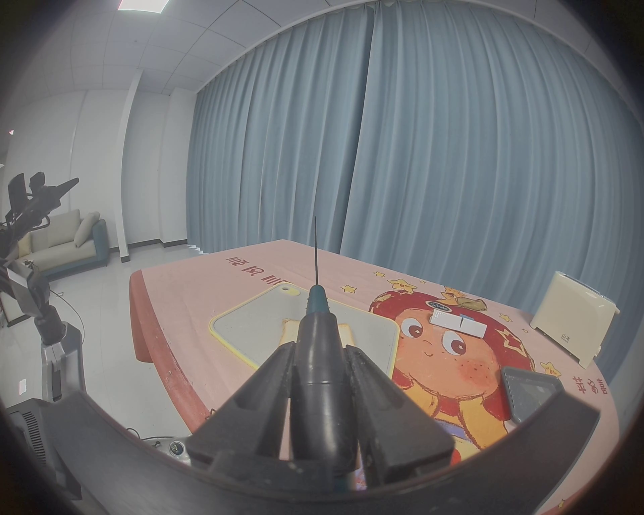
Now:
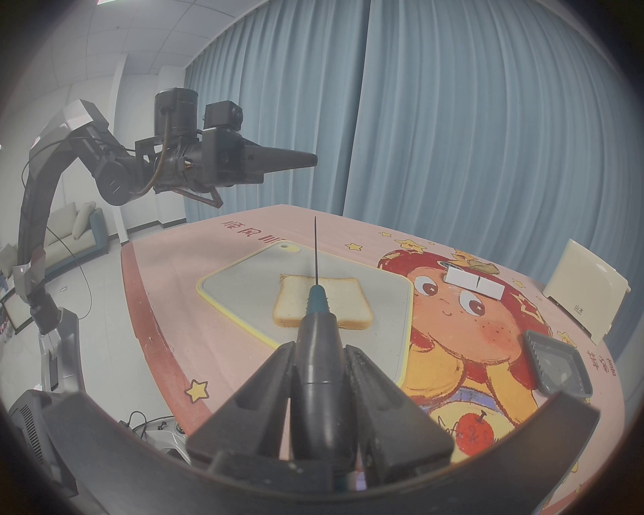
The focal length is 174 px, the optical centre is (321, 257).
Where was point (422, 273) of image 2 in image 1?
[409, 315]
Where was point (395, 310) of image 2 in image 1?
[381, 353]
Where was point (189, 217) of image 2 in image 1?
[190, 239]
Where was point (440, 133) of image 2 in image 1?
[433, 171]
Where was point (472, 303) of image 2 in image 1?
[454, 343]
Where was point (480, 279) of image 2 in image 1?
[463, 319]
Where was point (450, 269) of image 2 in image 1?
[436, 311]
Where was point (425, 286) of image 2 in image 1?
[411, 328]
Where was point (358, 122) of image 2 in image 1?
[357, 161]
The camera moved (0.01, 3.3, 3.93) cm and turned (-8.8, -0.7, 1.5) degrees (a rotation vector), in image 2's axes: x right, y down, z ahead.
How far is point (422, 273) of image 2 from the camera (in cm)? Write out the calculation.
Match in image 1: (409, 315)
Lens distortion: too large to triangulate
Estimated depth ≈ 29.4 cm
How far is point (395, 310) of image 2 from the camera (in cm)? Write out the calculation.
Match in image 1: (381, 353)
Lens distortion: too large to triangulate
Estimated depth ≈ 19.6 cm
